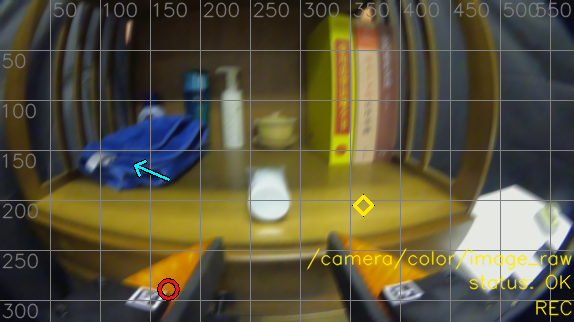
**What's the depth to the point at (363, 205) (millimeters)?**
Approx. 225 mm.

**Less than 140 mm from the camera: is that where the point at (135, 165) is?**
No.

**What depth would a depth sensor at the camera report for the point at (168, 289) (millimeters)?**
Approx. 77 mm.

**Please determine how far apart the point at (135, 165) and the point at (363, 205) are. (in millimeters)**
Approx. 275 mm.

